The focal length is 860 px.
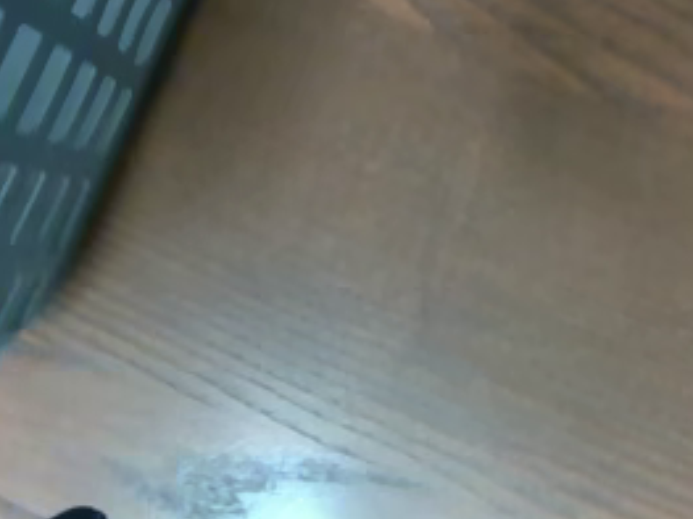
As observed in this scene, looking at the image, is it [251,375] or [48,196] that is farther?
[251,375]

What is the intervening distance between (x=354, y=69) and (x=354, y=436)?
15.5 cm

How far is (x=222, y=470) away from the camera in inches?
14.75

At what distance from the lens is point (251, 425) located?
373 mm

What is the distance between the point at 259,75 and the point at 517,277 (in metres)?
0.139

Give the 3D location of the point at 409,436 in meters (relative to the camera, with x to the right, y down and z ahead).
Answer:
(0.028, 0.075, 0.366)

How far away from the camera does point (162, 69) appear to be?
1.246 feet

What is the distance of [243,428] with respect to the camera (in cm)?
37.4

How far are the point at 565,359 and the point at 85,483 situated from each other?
0.677 ft

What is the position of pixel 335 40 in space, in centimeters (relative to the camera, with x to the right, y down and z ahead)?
(-0.3, -9.3, 37.1)

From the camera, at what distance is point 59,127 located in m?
0.281

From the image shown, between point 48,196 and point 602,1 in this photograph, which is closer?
point 48,196

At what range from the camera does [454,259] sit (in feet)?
1.195

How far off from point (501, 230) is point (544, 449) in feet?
0.314

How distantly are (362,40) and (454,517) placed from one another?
8.15 inches

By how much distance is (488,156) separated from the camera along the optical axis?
0.363 meters

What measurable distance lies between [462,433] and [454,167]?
0.114m

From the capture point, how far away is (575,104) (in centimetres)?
35.9

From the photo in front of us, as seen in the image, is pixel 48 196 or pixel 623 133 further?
pixel 623 133

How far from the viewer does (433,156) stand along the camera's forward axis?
366 millimetres

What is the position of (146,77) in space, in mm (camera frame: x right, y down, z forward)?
(-74, -69, 348)
